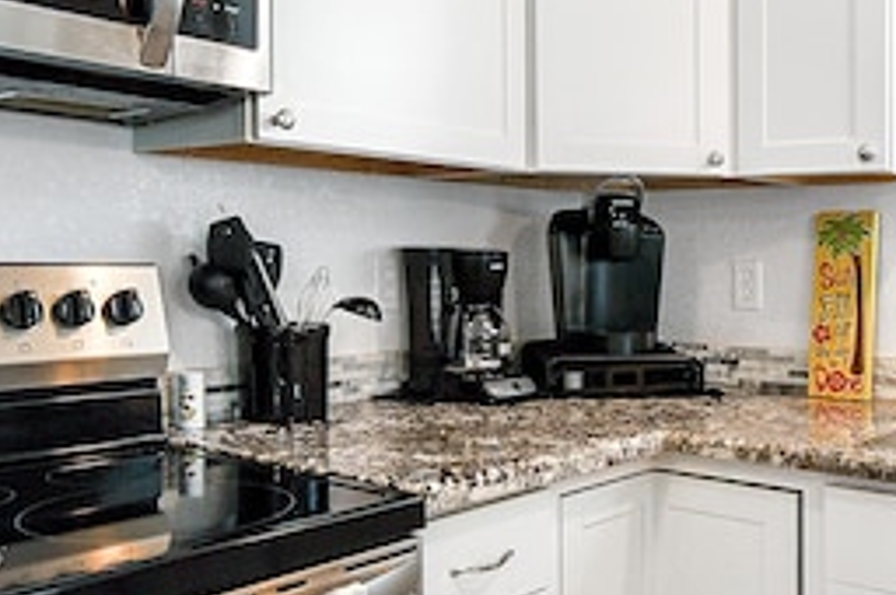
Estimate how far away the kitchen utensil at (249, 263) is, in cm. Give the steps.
Opposite edges: (207, 232), (281, 311)
Actual size: about 18.8 cm
Size in pixels = sqrt((281 - 207)^2 + (311 - 232)^2) = 108 px
Focal length: about 1060 px
Depth = focal length * actual size / size in pixels = 1060 * 18.8 / 108 = 184.5 cm
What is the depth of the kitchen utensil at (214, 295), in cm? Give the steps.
Opposite edges: (185, 283), (250, 313)
Actual size: about 12.5 cm
Size in pixels = sqrt((250 - 185)^2 + (313 - 283)^2) = 72 px
Depth = focal length * actual size / size in pixels = 1060 * 12.5 / 72 = 184.0 cm
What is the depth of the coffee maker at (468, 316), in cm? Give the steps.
Opposite edges: (468, 248), (468, 401)
Actual size: about 32.2 cm
Size in pixels = 401 - 248 = 153 px
Depth = focal length * actual size / size in pixels = 1060 * 32.2 / 153 = 223.1 cm
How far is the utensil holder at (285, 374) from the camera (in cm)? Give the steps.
Opposite edges: (286, 323), (285, 425)
Actual size: about 18.2 cm
Size in pixels = sqrt((286 - 285)^2 + (425 - 323)^2) = 102 px
Depth = focal length * actual size / size in pixels = 1060 * 18.2 / 102 = 189.1 cm
